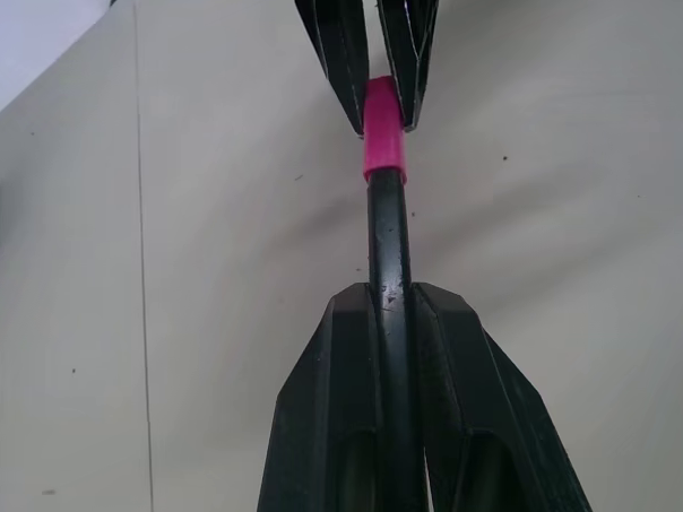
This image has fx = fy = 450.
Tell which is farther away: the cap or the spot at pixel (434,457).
The cap.
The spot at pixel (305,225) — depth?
24.3 cm.
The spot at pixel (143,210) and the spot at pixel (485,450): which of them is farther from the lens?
The spot at pixel (143,210).
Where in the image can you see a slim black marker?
(387,231)
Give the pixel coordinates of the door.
Not visible.
